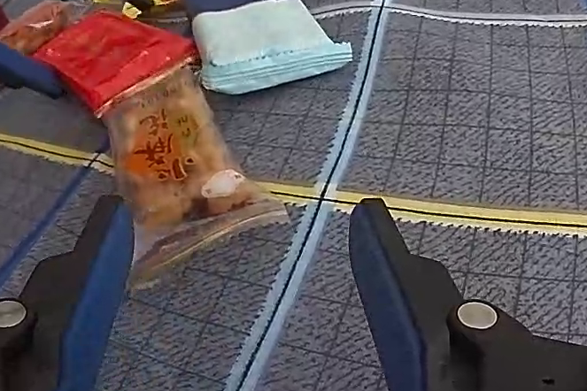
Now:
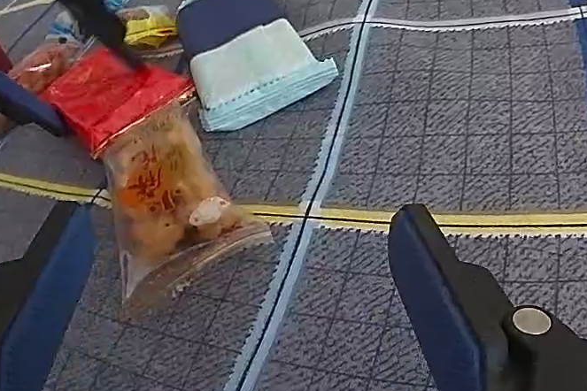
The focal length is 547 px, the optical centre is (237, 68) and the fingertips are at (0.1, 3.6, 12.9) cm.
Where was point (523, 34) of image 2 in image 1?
[542, 34]
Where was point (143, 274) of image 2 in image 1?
[148, 246]
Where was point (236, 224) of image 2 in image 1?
[248, 200]
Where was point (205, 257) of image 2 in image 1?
[215, 232]
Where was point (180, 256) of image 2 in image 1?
[186, 229]
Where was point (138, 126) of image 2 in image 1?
[144, 89]
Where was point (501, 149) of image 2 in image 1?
[521, 146]
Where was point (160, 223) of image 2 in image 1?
[168, 192]
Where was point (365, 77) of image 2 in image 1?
[383, 62]
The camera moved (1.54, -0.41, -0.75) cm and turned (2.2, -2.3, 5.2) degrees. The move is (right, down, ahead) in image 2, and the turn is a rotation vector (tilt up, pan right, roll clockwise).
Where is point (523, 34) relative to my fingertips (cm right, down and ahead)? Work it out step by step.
Match in image 1: (542, 34)
Lens distortion: too large to triangulate
Estimated depth ≈ 21.1 cm
Right of the camera ≈ 12.2 cm
Down from the camera ≈ -1.5 cm
Offset = (right, down, depth) − fingertips = (12.2, -1.5, 21.1) − (0.1, 3.6, 12.9) = (12.1, -5.1, 8.2) cm
Is that point where the fingertips would close? no
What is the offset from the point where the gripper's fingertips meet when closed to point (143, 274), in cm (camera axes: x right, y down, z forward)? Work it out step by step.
Match in image 1: (148, 246)
Lens distortion: significant, but it mostly cancels in the depth
With the camera's turn undone = (148, 246) rotated by (-2.2, 2.3, -5.2) degrees = (187, 275)
Shift in x = 187 − 143 = 44 px
Pixels from centre = 187 − 237 = -50 px
Depth = (focal length × move right − pixels from centre × move ahead) / shift = (547 × 1.54 − (-50) × (-0.75)) / 44 = (842.38 − 37.5) / 44 = 804.88 / 44 = 18.3 cm
Right of the camera ≈ -3.3 cm
Down from the camera ≈ 7.3 cm
Offset = (right, down, depth) − fingertips = (-3.3, 7.3, 18.3) − (0.1, 3.6, 12.9) = (-3.4, 3.7, 5.4) cm
Is that point where the fingertips would close? no
